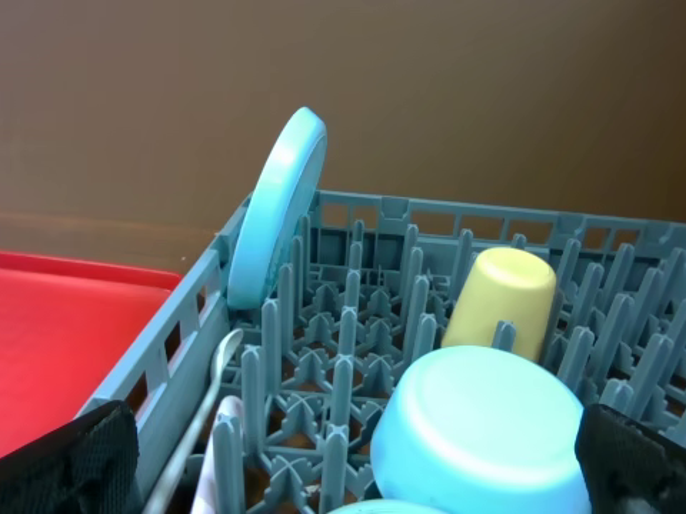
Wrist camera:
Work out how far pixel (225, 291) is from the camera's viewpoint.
Depth: 379 mm.
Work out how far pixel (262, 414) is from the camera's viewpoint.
Depth: 284 mm.
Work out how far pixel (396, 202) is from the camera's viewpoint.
Depth: 498 mm.
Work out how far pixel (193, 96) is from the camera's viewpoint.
Depth: 575 mm.
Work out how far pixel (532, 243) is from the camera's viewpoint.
Depth: 512 mm.
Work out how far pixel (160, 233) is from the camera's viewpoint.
Depth: 618 mm.
